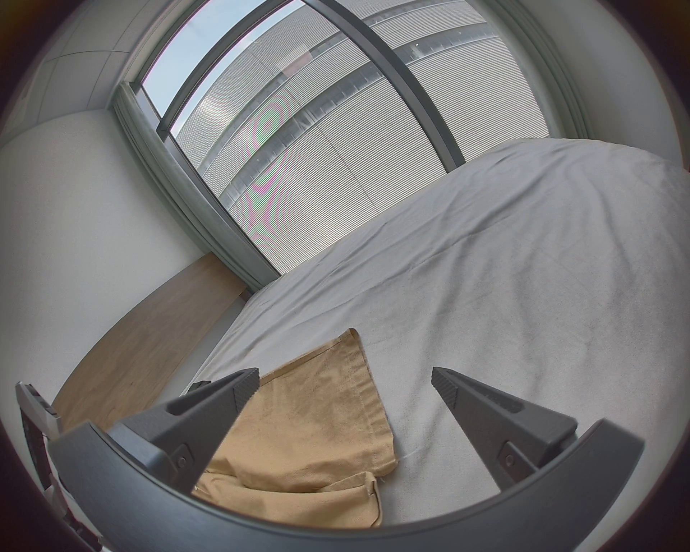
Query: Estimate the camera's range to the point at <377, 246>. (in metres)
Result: It's roughly 0.597 m from the lens.
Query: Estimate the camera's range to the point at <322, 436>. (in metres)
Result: It's roughly 0.187 m from the lens.
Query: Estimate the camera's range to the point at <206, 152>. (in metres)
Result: It's roughly 1.012 m from the lens.
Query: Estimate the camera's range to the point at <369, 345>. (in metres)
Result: It's roughly 0.282 m from the lens.
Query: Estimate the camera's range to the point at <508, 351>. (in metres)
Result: It's roughly 0.143 m from the lens.
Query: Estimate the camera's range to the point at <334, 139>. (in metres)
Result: It's roughly 0.910 m from the lens.
